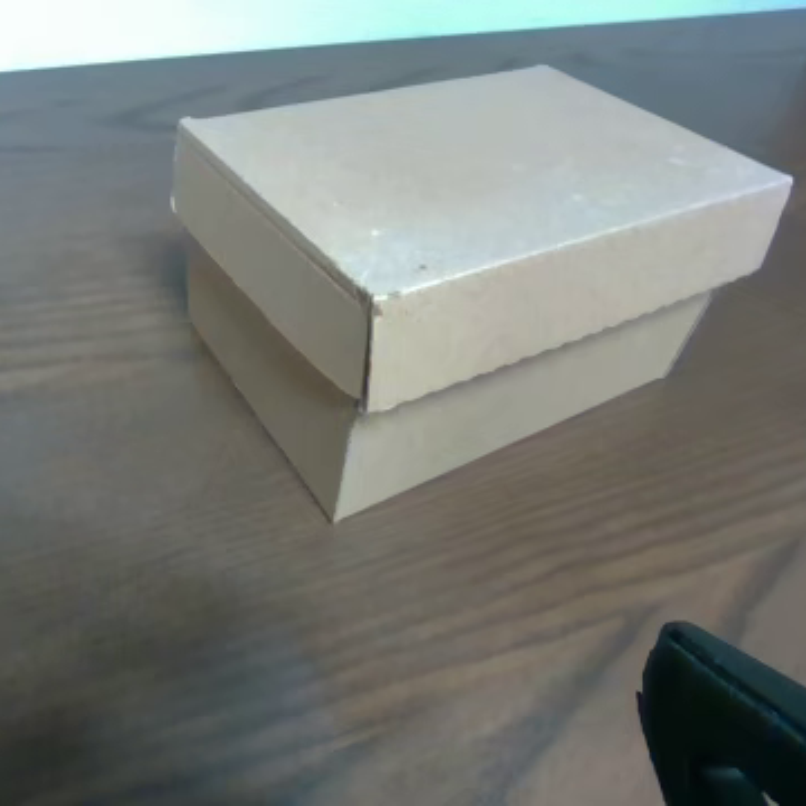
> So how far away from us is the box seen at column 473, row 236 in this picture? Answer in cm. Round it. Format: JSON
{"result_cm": 22}
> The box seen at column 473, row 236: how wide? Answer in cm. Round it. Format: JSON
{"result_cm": 16}
